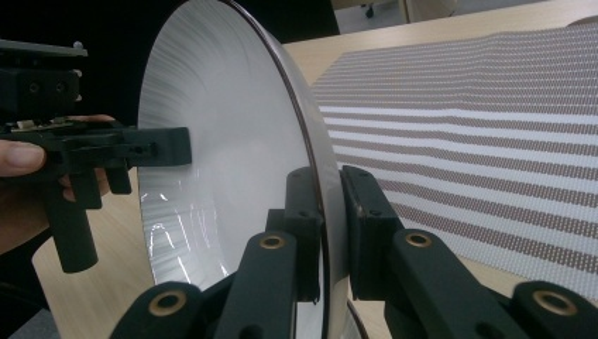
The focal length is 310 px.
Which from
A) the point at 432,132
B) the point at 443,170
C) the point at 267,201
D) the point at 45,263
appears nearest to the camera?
the point at 267,201

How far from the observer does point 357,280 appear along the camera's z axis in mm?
75

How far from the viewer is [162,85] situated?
7.22 inches

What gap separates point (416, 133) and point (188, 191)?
8.54 inches

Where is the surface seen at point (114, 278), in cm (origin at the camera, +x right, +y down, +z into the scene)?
(-19.8, 11.8, 32.8)

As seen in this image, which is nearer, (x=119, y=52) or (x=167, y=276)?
(x=167, y=276)

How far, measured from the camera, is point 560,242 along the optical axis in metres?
0.179

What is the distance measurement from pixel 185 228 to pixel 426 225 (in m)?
0.166

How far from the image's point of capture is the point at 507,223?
19.9cm

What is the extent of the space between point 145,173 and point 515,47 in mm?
390

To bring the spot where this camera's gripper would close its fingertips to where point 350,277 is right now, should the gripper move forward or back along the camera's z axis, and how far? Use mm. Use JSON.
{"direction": "back", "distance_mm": 34}

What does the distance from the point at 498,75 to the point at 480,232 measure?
19.6 cm

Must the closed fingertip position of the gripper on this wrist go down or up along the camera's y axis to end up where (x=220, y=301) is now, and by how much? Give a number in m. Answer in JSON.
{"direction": "down", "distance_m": 0.020}

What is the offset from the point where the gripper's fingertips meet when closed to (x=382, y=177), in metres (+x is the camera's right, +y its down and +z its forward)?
(0.067, 0.000, 0.162)

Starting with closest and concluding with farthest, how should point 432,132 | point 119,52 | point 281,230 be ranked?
1. point 281,230
2. point 432,132
3. point 119,52

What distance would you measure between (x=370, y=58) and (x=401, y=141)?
0.216m

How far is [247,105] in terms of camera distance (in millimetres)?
157

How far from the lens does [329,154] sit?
0.286 feet

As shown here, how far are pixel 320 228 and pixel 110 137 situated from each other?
170mm

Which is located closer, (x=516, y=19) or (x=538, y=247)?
(x=538, y=247)

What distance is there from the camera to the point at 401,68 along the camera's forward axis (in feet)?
1.320

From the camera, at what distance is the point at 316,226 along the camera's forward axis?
0.071 m

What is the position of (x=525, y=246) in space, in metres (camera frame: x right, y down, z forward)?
(0.138, 0.047, 0.185)

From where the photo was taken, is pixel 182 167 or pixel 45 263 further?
pixel 45 263

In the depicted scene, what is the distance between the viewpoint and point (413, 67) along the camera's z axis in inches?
15.45

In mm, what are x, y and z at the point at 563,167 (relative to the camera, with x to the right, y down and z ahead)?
(184, -1, 212)

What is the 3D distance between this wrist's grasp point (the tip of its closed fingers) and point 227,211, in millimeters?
82
